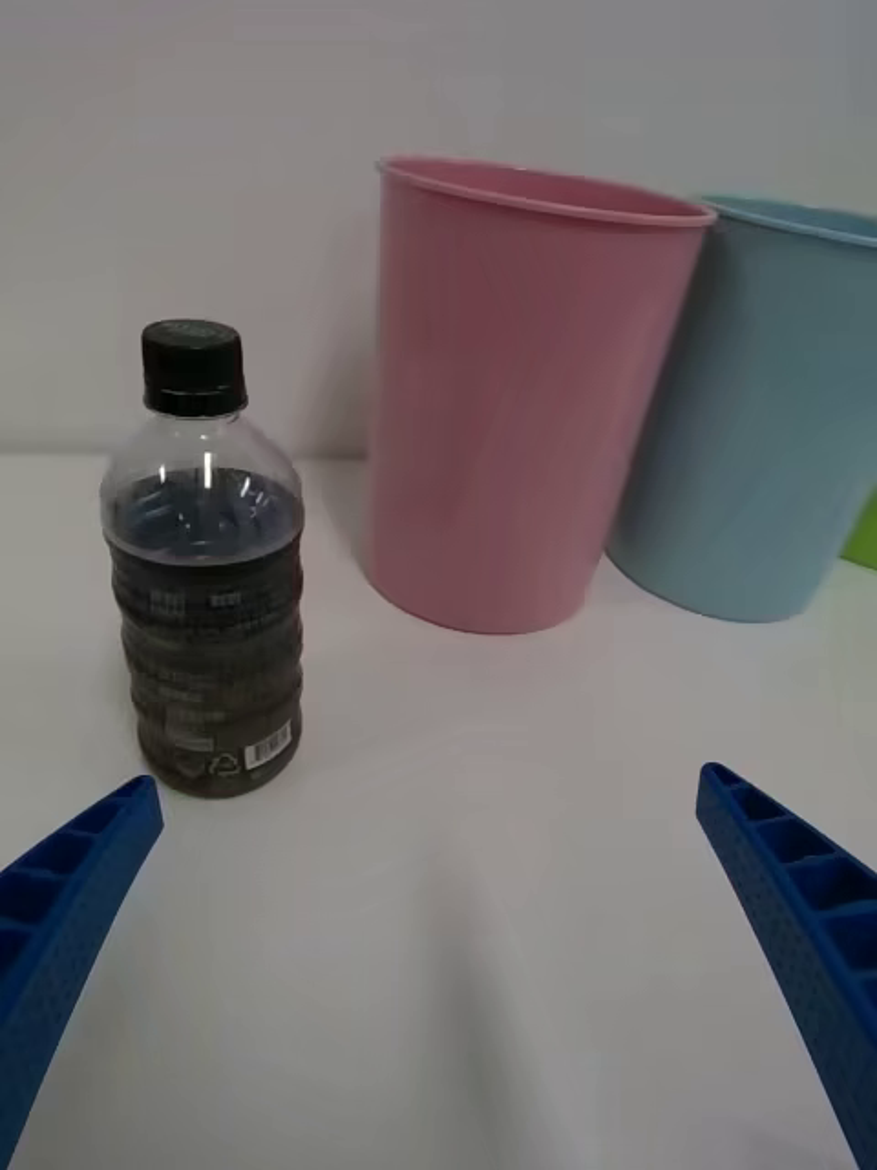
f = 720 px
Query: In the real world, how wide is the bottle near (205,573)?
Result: A grasp on the bottle near (205,573) requires a jaw opening of about 6.3 cm.
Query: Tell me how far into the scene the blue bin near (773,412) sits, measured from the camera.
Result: The camera depth at the blue bin near (773,412) is 39.0 cm.
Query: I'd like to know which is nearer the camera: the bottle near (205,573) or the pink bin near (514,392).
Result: Between the bottle near (205,573) and the pink bin near (514,392), the one more in the foreground is the bottle.
